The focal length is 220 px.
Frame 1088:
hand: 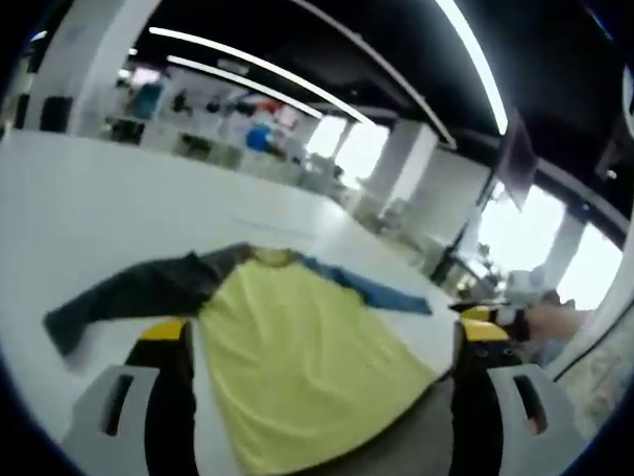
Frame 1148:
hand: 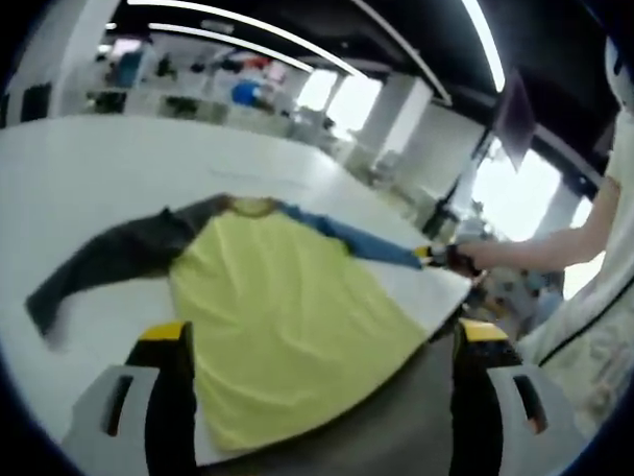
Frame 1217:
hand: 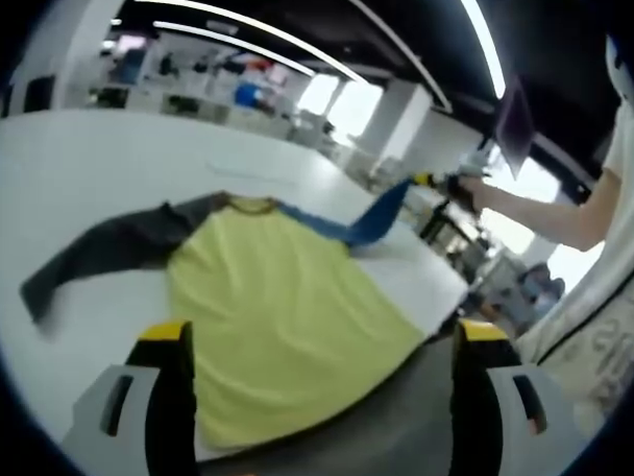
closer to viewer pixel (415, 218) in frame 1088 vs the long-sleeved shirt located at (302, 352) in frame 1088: the long-sleeved shirt located at (302, 352) in frame 1088
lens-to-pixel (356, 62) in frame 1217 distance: 4.2 m
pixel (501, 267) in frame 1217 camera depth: 1.1 m
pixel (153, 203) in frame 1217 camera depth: 0.3 m
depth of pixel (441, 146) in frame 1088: 4.6 m
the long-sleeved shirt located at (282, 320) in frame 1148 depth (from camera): 0.3 m
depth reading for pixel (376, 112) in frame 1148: 4.1 m
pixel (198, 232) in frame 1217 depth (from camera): 0.3 m
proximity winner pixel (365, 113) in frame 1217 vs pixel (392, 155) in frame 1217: pixel (392, 155) in frame 1217
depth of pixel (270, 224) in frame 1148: 0.4 m
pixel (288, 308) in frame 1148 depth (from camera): 0.3 m
